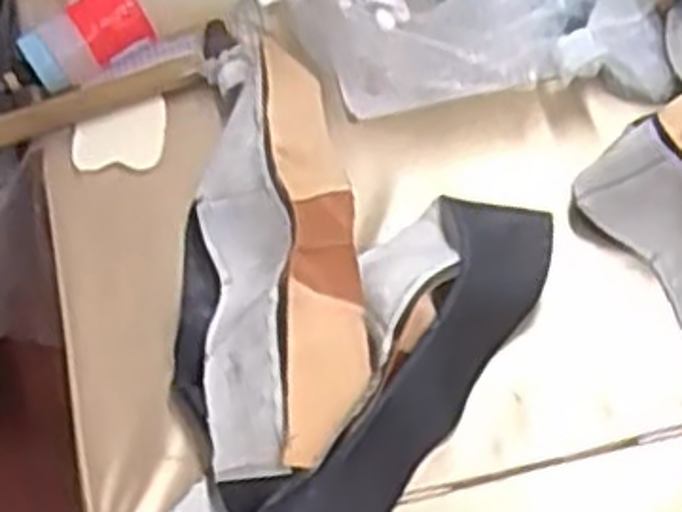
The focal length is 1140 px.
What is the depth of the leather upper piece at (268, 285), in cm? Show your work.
Opposite edges: (271, 37), (257, 479)
True size: about 28.4 cm
Apparent size = sqrt((271 - 257)^2 + (479 - 37)^2) = 442 px
Depth = focal length * true size / apparent size = 1140 * 28.4 / 442 = 73.2 cm
